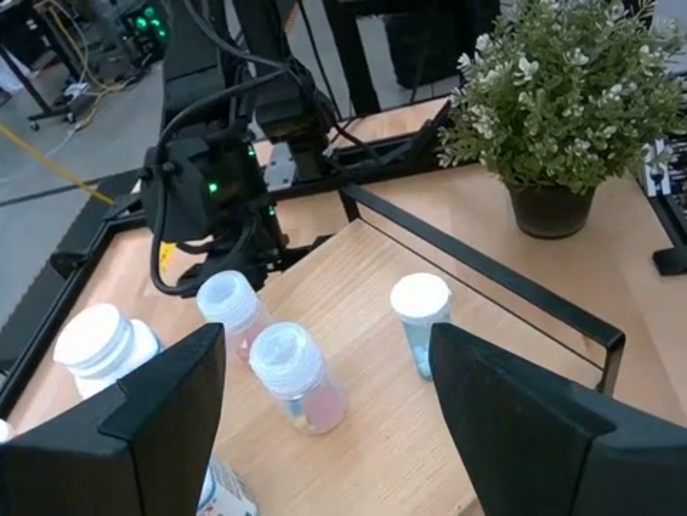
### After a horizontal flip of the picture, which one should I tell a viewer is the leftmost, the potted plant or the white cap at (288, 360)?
the potted plant

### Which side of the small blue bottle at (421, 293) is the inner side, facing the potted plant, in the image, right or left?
right

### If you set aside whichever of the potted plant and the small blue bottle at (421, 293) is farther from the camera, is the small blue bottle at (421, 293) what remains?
yes

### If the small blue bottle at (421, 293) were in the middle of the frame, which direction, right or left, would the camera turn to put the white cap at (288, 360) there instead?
left

